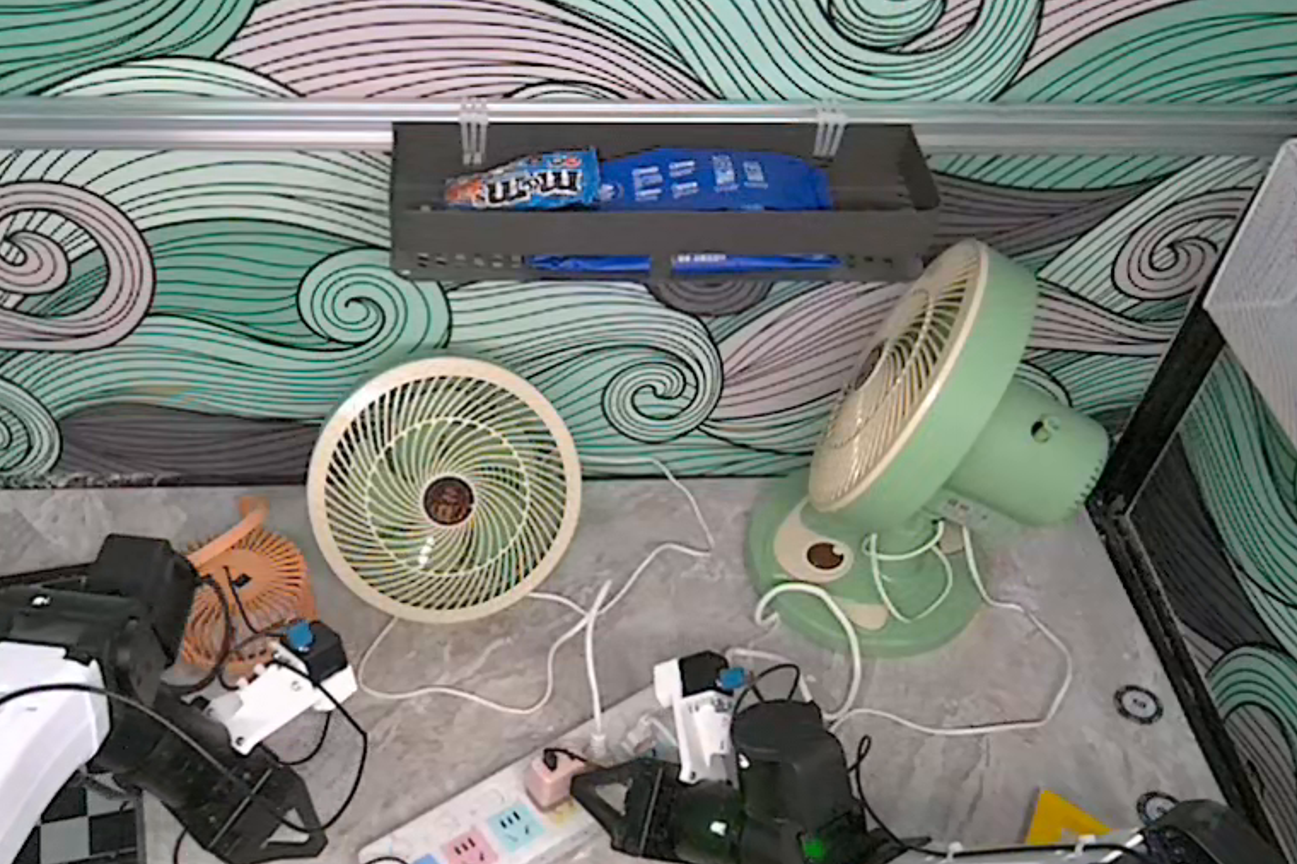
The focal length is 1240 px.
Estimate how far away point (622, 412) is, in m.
1.226
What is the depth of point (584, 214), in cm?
94.1
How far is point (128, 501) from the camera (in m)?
1.238
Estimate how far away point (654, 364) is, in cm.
118.0
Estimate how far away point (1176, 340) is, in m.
1.139
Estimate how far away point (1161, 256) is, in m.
1.079
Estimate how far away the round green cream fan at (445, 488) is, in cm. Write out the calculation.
Actual size ≈ 22.8 cm
Opposite edges: (351, 394), (539, 582)
Apparent size = sqrt((539 - 351)^2 + (582 - 394)^2) = 266 px
Distance from the camera = focal length * actual size / apparent size = 1240 * 22.8 / 266 = 106.3 cm
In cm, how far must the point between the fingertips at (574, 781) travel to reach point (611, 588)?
26.5
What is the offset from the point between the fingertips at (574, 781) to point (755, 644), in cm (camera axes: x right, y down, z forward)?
17.6, -9.2, 18.4
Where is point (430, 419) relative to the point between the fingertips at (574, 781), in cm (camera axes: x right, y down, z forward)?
-11.0, -28.2, 10.0
